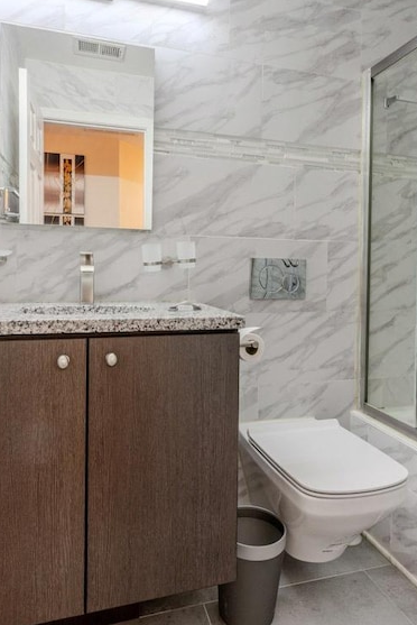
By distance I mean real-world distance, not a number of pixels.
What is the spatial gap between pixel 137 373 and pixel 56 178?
2.65 feet

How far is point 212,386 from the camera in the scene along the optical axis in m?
1.26

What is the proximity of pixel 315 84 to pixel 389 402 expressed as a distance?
137 cm

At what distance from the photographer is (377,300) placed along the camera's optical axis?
2035 mm

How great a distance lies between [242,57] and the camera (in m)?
1.76

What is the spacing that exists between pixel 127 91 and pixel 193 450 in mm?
1236

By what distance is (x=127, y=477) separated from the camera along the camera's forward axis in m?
1.22

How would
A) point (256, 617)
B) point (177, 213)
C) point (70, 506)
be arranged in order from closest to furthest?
point (70, 506) < point (256, 617) < point (177, 213)

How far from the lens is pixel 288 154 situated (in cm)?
186

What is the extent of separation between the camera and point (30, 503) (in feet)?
3.77

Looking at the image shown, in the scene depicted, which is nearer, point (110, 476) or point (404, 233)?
point (110, 476)

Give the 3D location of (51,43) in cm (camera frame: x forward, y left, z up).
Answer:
(153, 54, 93)

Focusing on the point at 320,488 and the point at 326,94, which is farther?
the point at 326,94

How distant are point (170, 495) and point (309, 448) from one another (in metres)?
0.59

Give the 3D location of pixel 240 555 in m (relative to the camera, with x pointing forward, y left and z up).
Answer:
(1.43, -0.09, -0.70)

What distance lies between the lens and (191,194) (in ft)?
5.76

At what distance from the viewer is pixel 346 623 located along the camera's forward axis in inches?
59.8

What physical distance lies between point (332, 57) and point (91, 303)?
1.44 meters

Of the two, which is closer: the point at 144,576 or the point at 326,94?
the point at 144,576

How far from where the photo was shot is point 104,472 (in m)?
1.20

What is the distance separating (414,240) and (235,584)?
1437 mm

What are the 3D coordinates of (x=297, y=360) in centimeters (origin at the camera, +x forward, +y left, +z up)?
(197, -37, -19)

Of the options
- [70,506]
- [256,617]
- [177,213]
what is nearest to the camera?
[70,506]
